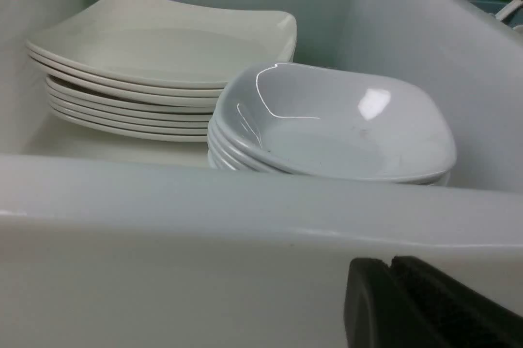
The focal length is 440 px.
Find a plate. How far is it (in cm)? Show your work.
Position in the image: (166, 44)
Endpoints: (41, 31), (291, 56)
Size in pixels = √((291 − 41)² + (56 − 31)²) = 251 px
Real size ≈ 23.8 cm
Distance = focal length × real size ÷ size in pixels = 440 × 23.8 ÷ 251 = 41.7 cm
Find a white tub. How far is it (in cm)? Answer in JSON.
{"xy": [76, 249], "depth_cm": 12.7}
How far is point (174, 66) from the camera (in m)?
0.40
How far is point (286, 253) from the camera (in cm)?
12.4
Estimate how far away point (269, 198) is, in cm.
13.0
